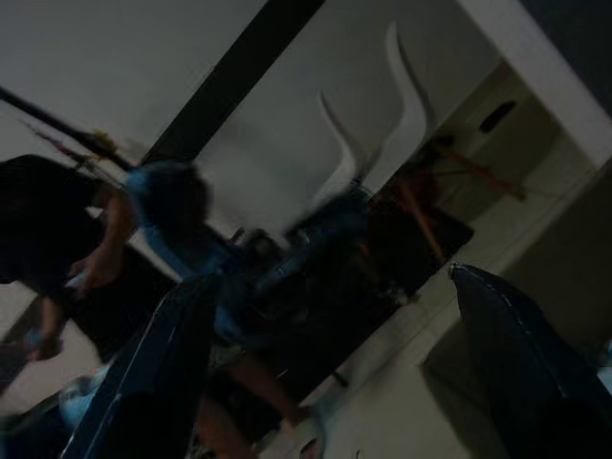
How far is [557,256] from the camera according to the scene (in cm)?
35.6

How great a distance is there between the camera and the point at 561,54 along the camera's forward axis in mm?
774

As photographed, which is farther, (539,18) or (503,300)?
(539,18)

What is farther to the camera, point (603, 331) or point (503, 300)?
point (603, 331)

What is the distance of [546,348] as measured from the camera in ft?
0.238

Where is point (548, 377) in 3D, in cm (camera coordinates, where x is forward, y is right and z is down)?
(6.8, 4.3, 2.7)

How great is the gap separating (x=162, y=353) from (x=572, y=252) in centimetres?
39.5

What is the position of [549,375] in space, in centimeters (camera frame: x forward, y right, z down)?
(6.8, 4.3, 2.6)

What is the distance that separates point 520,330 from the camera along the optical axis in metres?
0.077

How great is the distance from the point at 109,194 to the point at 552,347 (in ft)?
3.962

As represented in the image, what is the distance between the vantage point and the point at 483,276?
3.78 inches

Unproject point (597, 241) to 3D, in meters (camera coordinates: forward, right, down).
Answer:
(0.358, 0.270, 0.016)

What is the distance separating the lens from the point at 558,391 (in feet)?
0.211

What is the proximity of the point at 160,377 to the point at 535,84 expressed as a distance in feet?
3.301

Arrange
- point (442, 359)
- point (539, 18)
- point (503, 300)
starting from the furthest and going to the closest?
point (539, 18), point (442, 359), point (503, 300)

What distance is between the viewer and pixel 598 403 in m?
0.062

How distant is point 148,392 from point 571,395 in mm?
70

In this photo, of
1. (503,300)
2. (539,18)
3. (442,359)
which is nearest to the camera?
(503,300)

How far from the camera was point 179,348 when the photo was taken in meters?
0.076

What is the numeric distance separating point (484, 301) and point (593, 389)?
0.029 m

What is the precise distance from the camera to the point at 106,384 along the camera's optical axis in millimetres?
69
